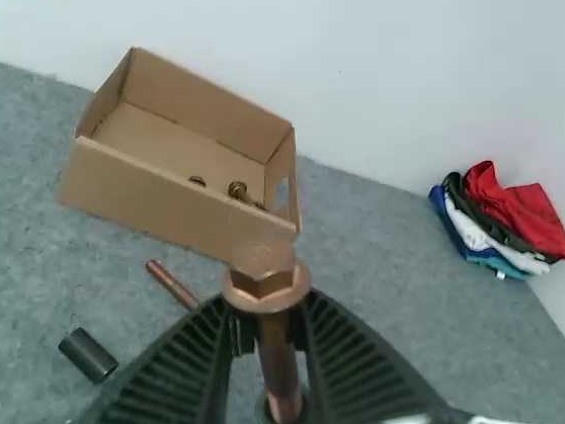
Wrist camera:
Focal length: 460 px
Guess how far the white wall at pixel 379,55 is from the lens.
Answer: Roughly 54.6 cm
distance camera point 49,65
Answer: Roughly 46.8 cm
Say the depth of point 562,164.
Answer: Roughly 70.9 cm
What's the spatial distance between the white wall at pixel 379,55 and point 223,229?
Answer: Roughly 30.7 cm
How far is point 197,58 from where the picture was taken?
Answer: Roughly 49.9 cm
Could you check if point 168,181 is closer to the camera than 60 cm? Answer yes or no.
Answer: Yes
How far into the scene is point 83,231, counting from the camera?
Answer: Roughly 36.2 cm
Which of these two is further from the camera: point 223,229, point 411,298?
Answer: Point 411,298
